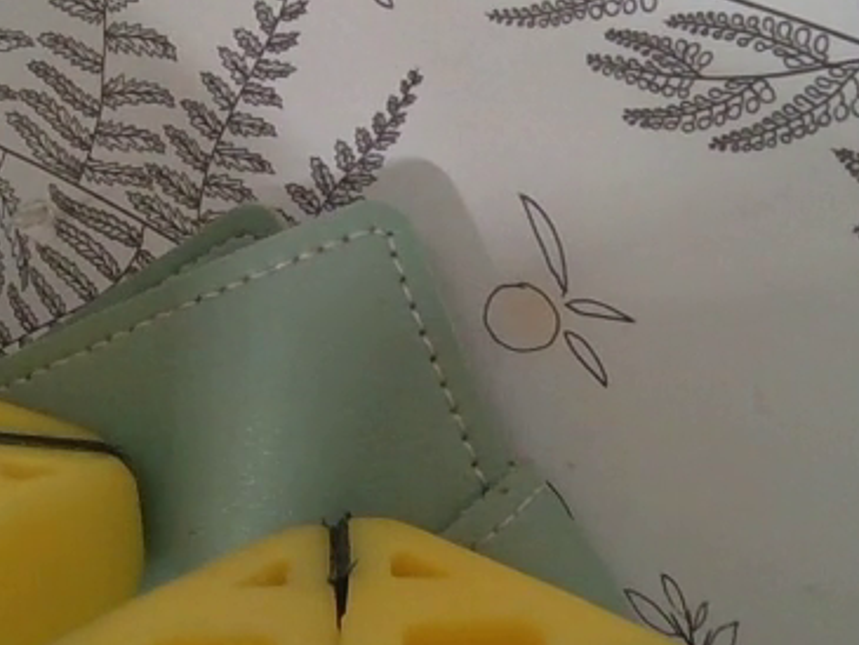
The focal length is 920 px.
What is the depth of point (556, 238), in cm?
10.3
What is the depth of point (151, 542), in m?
0.104
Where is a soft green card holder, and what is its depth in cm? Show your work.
Position in the image: (276, 373)
Opposite edges: (148, 569), (471, 384)
Size in the image = sqrt((471 - 148)**2 + (569 - 384)**2) = 372 px
Actual size ~ 4.2 cm
Depth = focal length * actual size / size in the image = 920 * 4.2 / 372 = 10.4 cm
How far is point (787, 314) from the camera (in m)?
0.095
